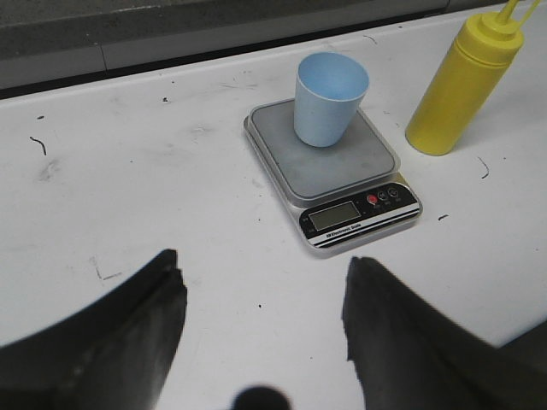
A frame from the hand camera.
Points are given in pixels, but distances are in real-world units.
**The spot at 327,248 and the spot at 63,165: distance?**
30.3 centimeters

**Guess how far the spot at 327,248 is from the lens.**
42.6 centimeters

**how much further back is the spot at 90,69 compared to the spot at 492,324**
12.6 centimeters

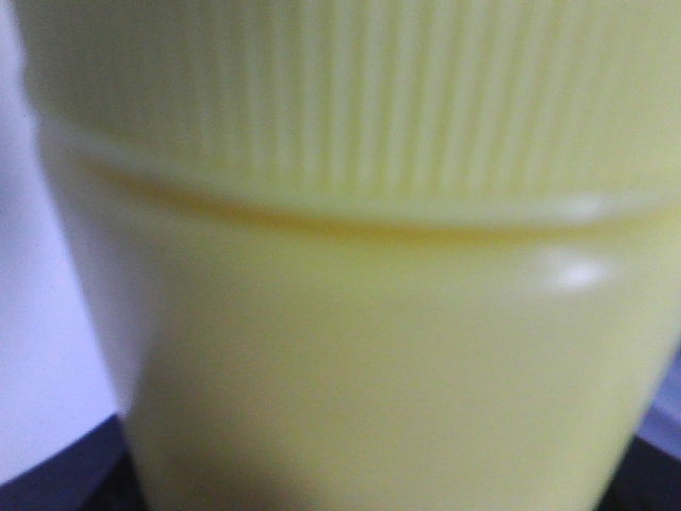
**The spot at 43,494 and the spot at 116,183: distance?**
4.0 centimeters

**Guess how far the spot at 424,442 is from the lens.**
5.1 centimeters

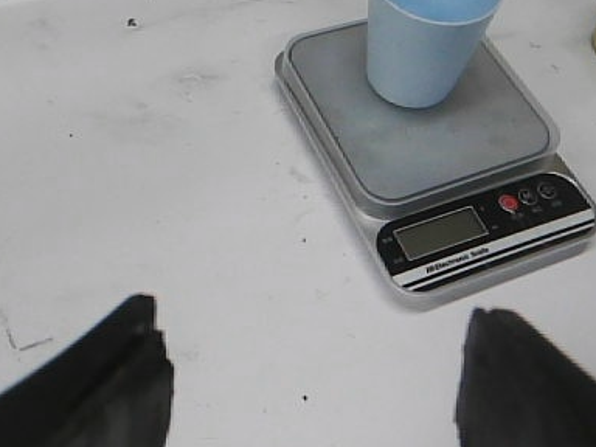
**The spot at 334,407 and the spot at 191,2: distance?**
31.7 centimeters

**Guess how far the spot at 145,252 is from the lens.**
44.6 centimeters

